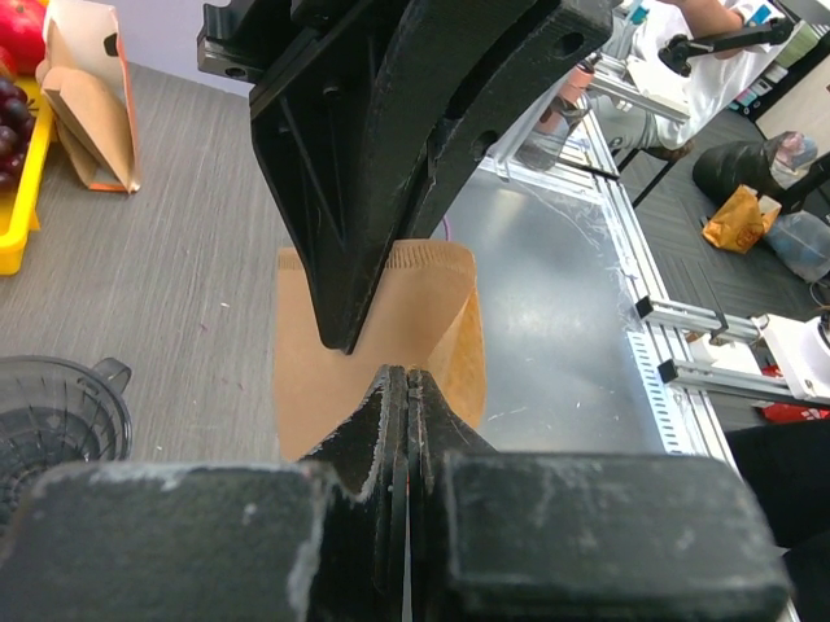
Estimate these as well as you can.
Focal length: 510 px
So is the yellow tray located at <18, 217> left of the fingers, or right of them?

I'm going with left.

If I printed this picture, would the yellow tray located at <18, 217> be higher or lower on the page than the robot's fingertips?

The yellow tray located at <18, 217> is higher in the picture.

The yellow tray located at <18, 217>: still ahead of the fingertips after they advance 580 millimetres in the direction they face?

No.

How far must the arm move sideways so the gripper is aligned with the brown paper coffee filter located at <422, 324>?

It comes to 5 millimetres right.

